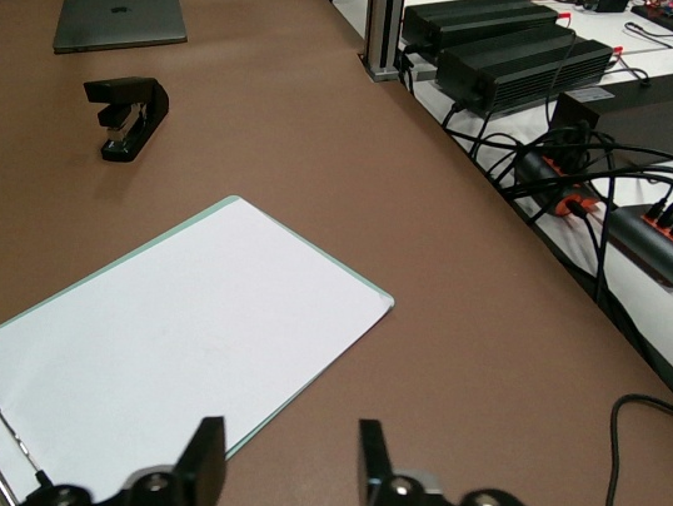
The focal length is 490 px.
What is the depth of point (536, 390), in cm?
36.9
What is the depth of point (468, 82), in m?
0.669
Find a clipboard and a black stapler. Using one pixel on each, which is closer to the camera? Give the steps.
Clipboard: pixel (220, 317), depth: about 40.7 cm
Black stapler: pixel (138, 99), depth: about 57.5 cm
Depths: 40.7 < 57.5
Closer to the camera: clipboard
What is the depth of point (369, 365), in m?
0.380
